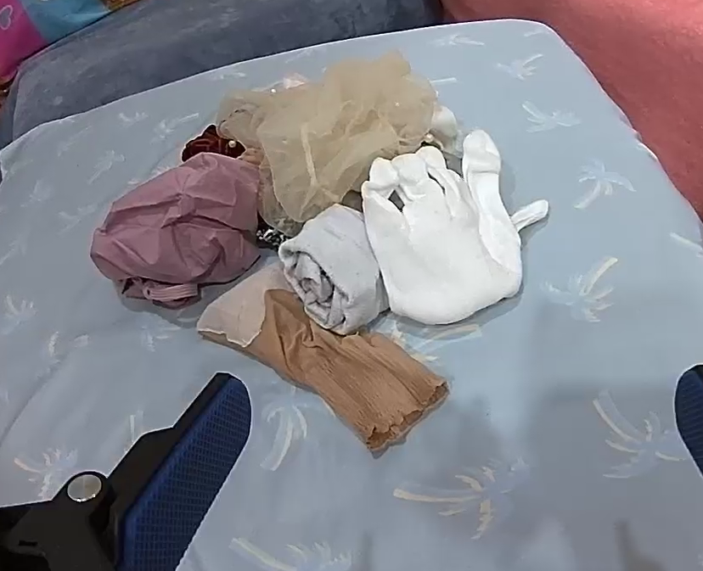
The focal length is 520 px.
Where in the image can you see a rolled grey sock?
(329, 275)

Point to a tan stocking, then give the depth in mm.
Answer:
(350, 372), 254 mm

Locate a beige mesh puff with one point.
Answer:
(333, 131)

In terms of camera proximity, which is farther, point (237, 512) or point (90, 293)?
point (90, 293)

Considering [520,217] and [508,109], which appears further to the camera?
[508,109]

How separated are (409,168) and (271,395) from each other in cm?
14.2

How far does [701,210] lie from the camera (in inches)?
17.60

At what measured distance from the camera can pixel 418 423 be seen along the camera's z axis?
0.242m

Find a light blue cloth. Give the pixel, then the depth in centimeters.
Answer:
(537,194), 32.0 centimeters

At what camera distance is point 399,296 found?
0.265m

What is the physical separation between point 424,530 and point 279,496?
6.9 centimetres

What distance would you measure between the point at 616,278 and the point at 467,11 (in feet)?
1.895

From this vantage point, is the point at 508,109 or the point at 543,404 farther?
the point at 508,109

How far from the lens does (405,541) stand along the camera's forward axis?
209 mm

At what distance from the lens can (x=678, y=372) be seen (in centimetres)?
22.0

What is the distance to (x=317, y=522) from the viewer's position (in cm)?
22.2

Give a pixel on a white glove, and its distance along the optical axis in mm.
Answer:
(443, 232), 261 mm

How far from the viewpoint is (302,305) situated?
11.07 inches

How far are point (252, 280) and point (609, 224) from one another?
215 mm

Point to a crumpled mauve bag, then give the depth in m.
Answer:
[180,232], 0.283 m

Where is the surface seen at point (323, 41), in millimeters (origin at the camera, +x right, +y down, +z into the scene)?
(-56, -372, 746)

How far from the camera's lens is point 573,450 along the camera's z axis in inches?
8.44

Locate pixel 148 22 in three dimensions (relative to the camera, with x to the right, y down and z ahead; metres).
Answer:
(-0.379, -0.436, 0.785)
